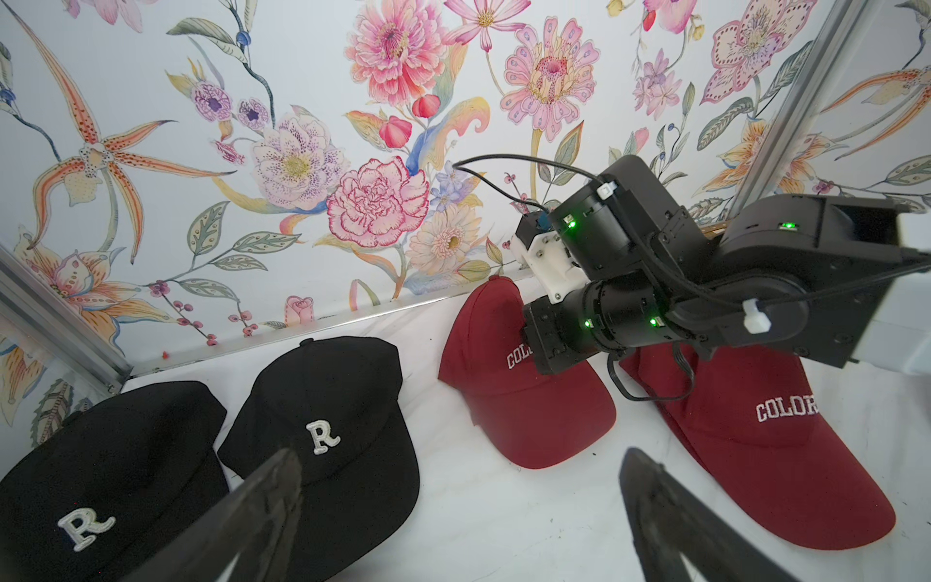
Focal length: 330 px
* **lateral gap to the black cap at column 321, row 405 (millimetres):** left: 143
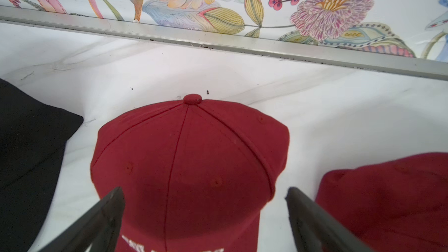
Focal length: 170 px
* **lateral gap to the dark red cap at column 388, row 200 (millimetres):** right: 143
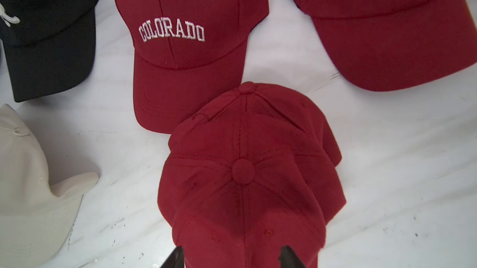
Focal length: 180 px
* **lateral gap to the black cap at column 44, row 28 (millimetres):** left: 272
